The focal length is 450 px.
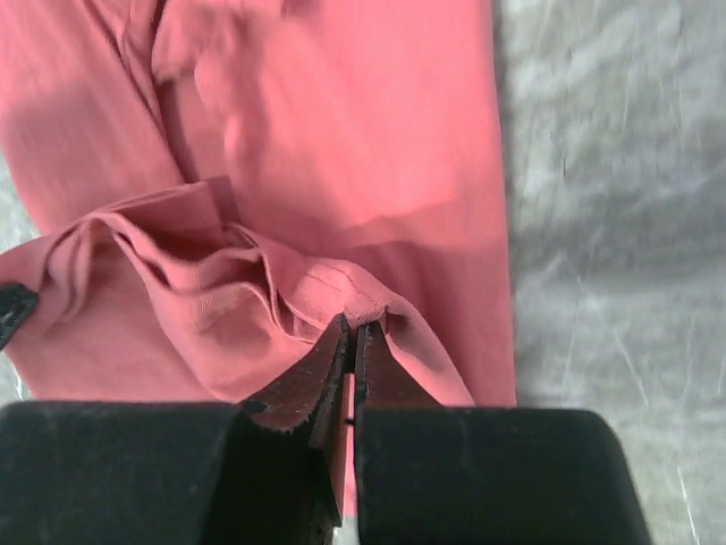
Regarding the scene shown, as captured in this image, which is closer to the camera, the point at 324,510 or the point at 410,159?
the point at 324,510

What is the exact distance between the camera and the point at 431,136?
156mm

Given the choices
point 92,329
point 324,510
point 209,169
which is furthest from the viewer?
point 92,329

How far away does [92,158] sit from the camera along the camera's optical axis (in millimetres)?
205

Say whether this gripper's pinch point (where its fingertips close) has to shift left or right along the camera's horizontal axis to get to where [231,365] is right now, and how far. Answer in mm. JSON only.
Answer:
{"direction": "left", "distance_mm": 55}

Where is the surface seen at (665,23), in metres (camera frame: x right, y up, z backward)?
(0.083, 0.070, -0.125)

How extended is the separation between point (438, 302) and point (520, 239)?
0.039 m

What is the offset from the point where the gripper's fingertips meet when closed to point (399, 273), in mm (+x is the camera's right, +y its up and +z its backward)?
(16, 17, -26)

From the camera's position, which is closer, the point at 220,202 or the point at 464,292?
the point at 464,292

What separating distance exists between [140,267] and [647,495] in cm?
23.1

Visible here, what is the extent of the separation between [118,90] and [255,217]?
80mm

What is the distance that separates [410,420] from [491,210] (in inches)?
5.34

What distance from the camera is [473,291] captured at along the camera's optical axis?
16.9 centimetres

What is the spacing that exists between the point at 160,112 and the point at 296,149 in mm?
67

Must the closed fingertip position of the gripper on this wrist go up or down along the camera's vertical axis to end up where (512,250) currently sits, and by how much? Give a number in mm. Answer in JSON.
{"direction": "up", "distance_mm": 26}

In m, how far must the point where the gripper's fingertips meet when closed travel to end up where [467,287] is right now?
0.048

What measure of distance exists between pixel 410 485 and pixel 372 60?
5.97 inches

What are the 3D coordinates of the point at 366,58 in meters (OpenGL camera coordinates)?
(-0.002, 0.074, -0.154)

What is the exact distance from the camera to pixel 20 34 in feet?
0.631

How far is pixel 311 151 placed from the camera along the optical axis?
17.5 cm

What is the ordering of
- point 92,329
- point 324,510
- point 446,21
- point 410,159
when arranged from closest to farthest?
point 324,510 → point 446,21 → point 410,159 → point 92,329

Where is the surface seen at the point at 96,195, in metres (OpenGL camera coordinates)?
(-0.132, 0.036, -0.212)

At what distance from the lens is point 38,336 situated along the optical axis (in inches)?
8.49

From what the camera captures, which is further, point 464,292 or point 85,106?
point 85,106

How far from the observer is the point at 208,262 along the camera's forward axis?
175 mm

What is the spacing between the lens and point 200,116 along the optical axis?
0.188 m

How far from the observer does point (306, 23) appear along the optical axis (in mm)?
157
